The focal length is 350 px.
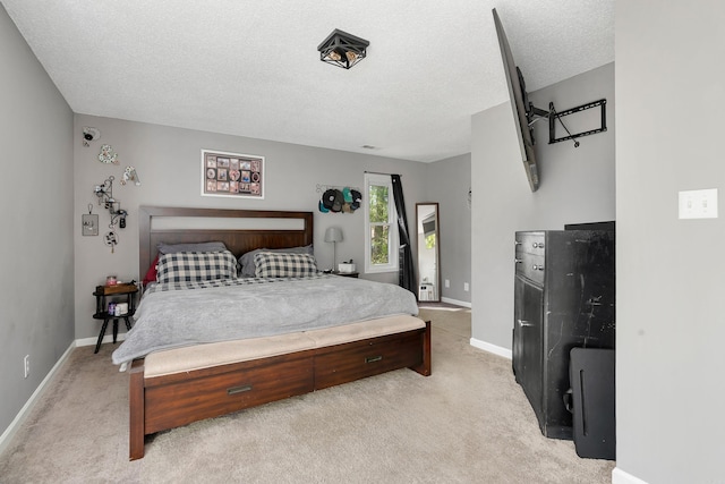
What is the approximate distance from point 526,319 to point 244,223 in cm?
351

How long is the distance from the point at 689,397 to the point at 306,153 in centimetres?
464

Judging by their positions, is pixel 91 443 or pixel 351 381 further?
pixel 351 381

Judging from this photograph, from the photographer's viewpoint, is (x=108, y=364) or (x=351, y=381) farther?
(x=108, y=364)

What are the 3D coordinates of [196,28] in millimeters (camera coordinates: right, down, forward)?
(-1055, -1354, 2207)

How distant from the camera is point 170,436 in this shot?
2066 millimetres

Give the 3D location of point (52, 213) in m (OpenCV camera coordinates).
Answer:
(-2.62, -0.24, 2.93)

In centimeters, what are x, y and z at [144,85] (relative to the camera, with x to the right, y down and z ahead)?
(-189, -136, 301)

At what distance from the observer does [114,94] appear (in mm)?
3209

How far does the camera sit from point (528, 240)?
2.40m

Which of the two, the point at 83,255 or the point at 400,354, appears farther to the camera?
the point at 83,255

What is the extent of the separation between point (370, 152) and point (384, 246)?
160 centimetres

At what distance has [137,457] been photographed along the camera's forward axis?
1851mm

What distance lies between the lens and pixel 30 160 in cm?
240

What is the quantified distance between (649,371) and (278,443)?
189 cm

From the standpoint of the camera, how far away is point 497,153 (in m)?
3.52

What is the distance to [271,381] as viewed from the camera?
7.45 ft

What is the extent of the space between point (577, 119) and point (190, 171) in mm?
4107

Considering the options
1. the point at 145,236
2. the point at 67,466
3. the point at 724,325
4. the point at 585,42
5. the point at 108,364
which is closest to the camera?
the point at 724,325

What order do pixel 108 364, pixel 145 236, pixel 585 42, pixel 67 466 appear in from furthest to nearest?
1. pixel 145 236
2. pixel 108 364
3. pixel 585 42
4. pixel 67 466

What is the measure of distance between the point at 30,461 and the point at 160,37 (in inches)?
102

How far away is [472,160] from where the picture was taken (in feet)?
12.5

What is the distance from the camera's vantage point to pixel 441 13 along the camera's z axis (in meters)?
2.06
